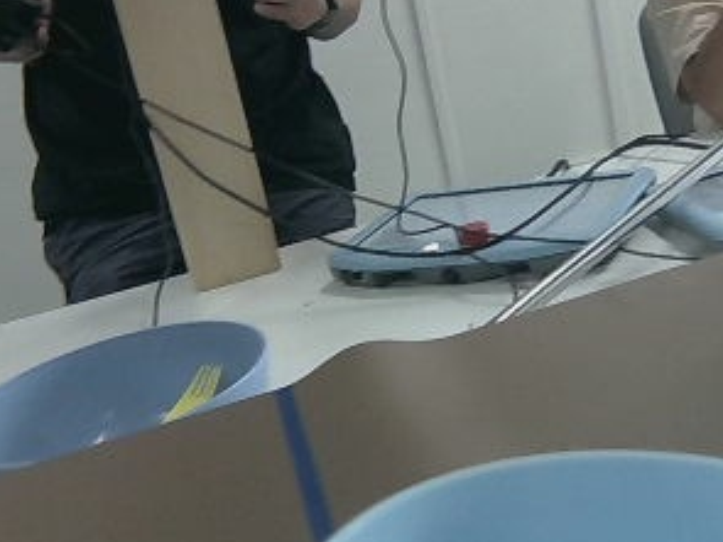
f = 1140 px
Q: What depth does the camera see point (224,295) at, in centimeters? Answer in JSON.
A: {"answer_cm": 121.5}
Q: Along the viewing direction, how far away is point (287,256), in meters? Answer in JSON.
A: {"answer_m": 1.290}
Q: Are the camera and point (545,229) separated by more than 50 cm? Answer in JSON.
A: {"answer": true}
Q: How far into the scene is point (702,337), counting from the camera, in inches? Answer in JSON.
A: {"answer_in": 22.9}
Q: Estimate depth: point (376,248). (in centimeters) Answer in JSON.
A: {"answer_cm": 113.5}
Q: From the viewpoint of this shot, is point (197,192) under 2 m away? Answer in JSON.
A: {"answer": true}
